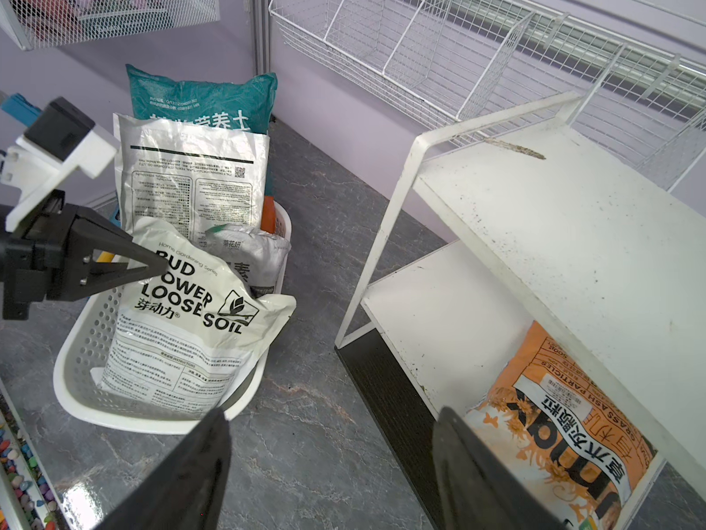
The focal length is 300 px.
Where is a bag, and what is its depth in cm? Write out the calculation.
Position in the image: (195, 334)
Edge pixels: (169, 408), (217, 258)
Apparent size = sqrt((217 - 169)**2 + (408 - 258)**2) = 157 px
Physical size ~ 17.9 cm
Depth = focal length * physical size / apparent size = 300 * 17.9 / 157 = 34.2 cm
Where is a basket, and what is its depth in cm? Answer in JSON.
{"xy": [98, 407], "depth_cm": 33.9}
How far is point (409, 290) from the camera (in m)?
0.36
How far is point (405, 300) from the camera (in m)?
0.35
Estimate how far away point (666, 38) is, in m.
0.31
